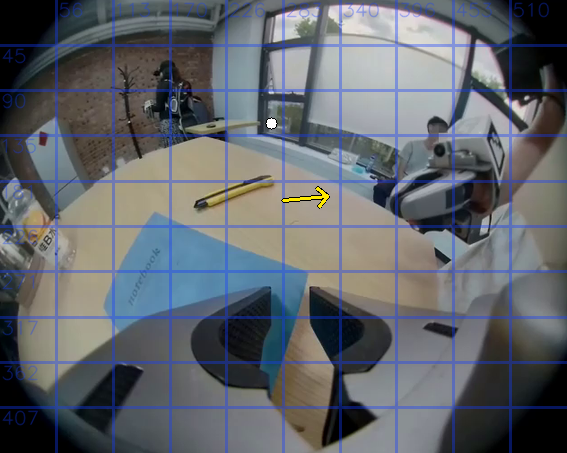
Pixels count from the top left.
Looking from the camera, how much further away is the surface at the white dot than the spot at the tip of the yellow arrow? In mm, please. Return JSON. {"answer_mm": 1762}
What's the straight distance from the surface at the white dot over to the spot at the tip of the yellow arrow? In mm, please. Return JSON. {"answer_mm": 2504}
